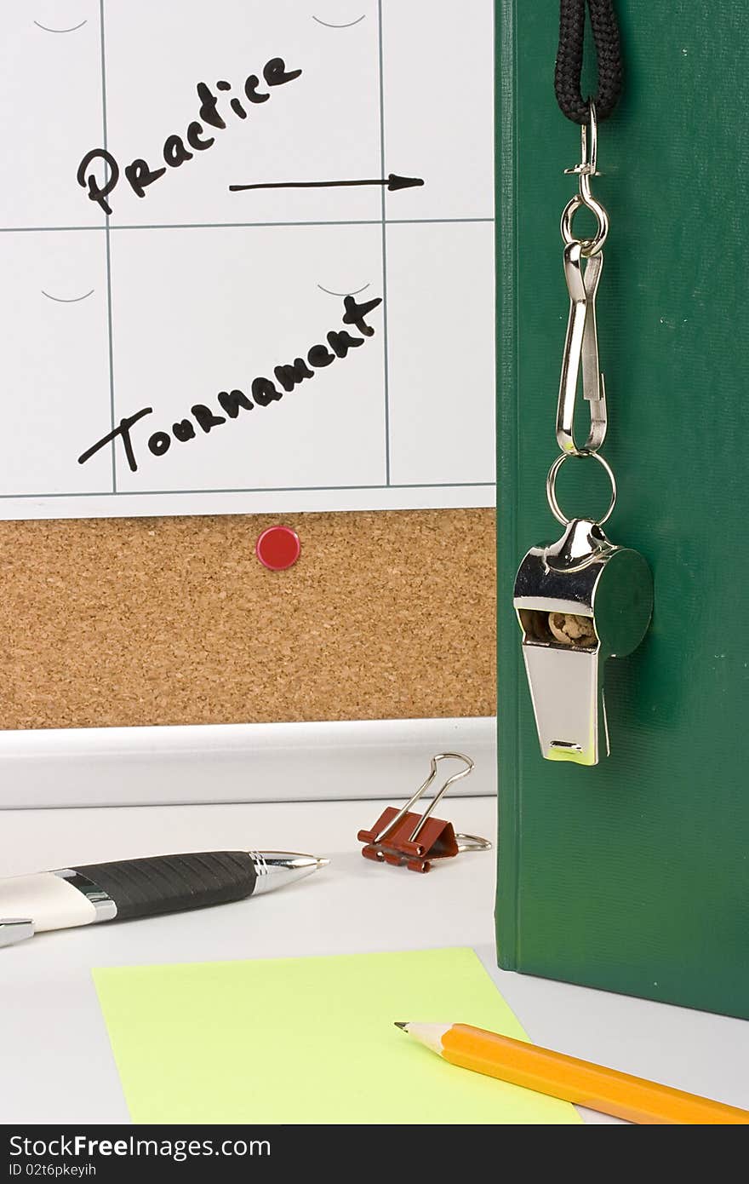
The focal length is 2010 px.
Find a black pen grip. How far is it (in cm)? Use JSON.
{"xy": [173, 882], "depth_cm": 38.6}
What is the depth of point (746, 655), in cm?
32.3
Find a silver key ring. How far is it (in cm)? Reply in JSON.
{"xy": [552, 485], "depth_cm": 33.5}
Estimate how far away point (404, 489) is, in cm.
48.2
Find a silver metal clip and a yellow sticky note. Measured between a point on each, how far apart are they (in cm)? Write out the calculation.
Silver metal clip: at (582, 353), depth ~ 32.9 cm
Yellow sticky note: at (306, 1042), depth ~ 32.5 cm
Gap across the image ~ 12.0 cm
Depth gap = 32.9 - 32.5 = 0.4 cm
Distance = sqrt(gap across the image**2 + depth gap**2) = sqrt(12.0**2 + 0.4**2) = 12.0 cm
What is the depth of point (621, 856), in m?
0.336
